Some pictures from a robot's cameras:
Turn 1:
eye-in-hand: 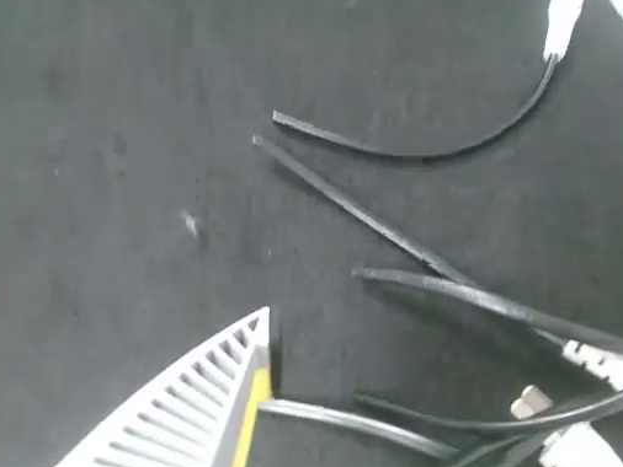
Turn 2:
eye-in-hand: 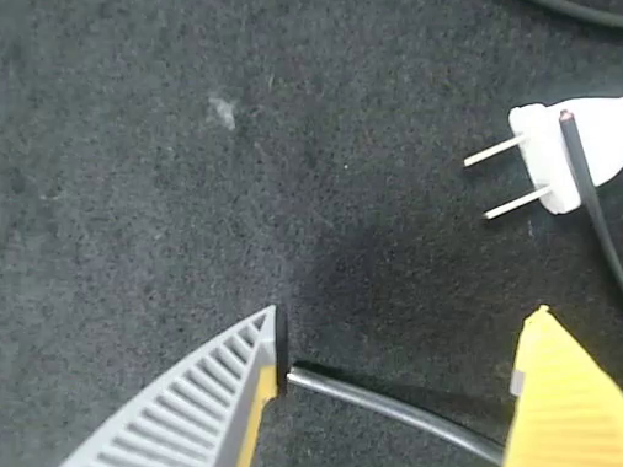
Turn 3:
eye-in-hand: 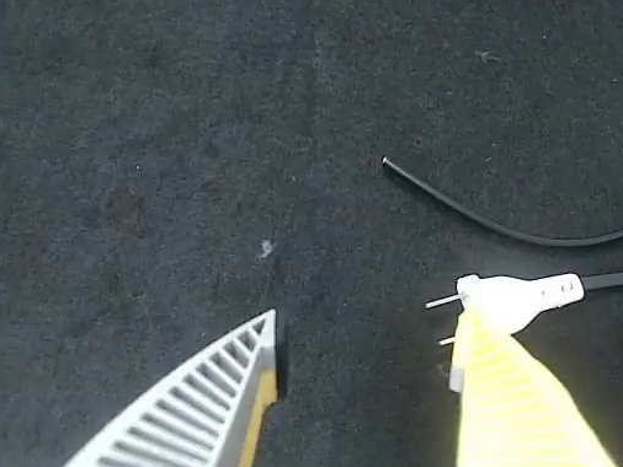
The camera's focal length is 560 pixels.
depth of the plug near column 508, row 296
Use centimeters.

17.8

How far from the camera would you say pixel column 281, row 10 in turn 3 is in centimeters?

22.1

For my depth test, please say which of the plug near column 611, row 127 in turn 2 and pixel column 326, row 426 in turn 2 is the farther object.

pixel column 326, row 426 in turn 2

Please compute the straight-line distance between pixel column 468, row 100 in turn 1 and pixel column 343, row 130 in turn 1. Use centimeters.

5.0

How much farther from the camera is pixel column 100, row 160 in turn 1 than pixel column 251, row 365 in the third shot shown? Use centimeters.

11.4

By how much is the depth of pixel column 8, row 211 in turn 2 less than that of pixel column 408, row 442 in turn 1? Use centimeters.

4.3

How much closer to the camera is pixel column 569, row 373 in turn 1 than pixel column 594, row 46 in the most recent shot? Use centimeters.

3.1

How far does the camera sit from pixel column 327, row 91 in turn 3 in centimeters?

21.1

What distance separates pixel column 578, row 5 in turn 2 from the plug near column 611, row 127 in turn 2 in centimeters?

2.8

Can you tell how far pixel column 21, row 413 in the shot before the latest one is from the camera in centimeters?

14.5

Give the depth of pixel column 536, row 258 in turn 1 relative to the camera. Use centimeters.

19.9

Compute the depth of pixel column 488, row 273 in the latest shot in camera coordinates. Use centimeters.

19.2

